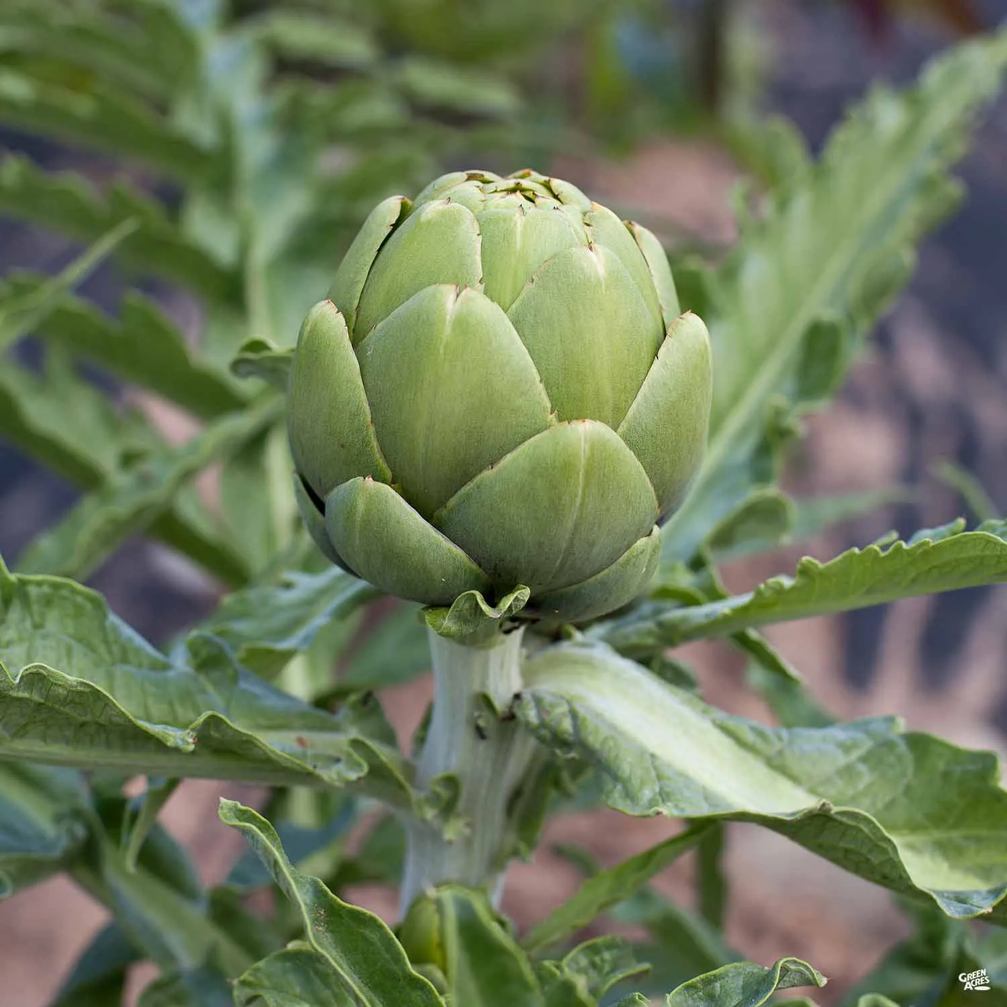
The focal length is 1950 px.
| point-to-point distance the artichoke crown near (499, 398)–the spot at pixel (932, 793) (cm) | 15.5 |
| depth at the spot at pixel (495, 756) (cm) | 50.9 |
| the artichoke crown near (499, 398) distance from lens (cm) | 43.2 |
| the spot at pixel (932, 793) distance to camera (cm) | 48.8 |
| depth reading for the spot at pixel (354, 454) (cm) | 44.5 |
| the spot at pixel (409, 251) depth from viewpoint (cm) | 43.9 |
